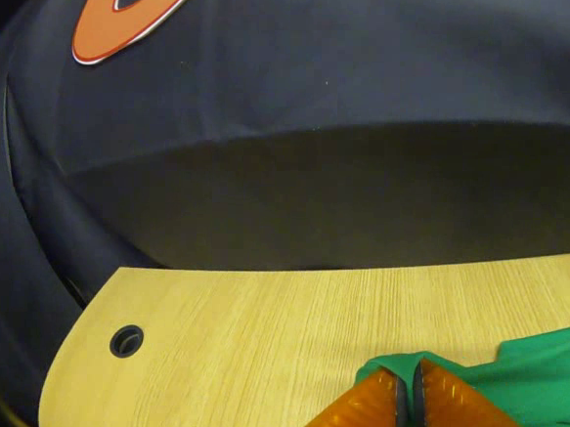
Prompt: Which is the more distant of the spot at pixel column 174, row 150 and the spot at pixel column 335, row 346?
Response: spot at pixel column 174, row 150

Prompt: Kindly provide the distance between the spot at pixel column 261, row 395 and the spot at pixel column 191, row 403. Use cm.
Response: 6.6

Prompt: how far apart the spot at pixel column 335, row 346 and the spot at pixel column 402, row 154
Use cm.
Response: 17.9

